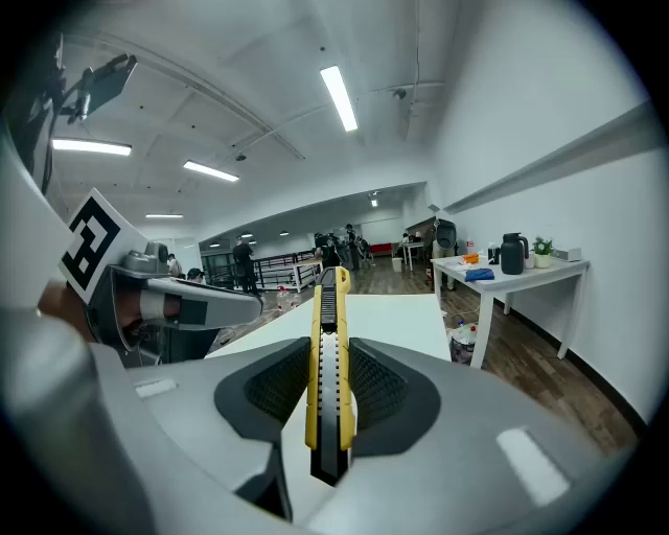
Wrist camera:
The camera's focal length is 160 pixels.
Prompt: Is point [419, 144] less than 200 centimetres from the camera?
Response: No

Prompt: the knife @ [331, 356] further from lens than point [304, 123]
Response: No

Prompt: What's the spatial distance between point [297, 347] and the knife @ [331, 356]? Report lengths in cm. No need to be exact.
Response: Estimated: 3 centimetres.

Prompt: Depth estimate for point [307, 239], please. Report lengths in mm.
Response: The depth is 5113 millimetres.

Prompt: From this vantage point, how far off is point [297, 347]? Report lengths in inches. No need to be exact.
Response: It's 3 inches away.

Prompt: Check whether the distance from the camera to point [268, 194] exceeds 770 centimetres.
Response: No

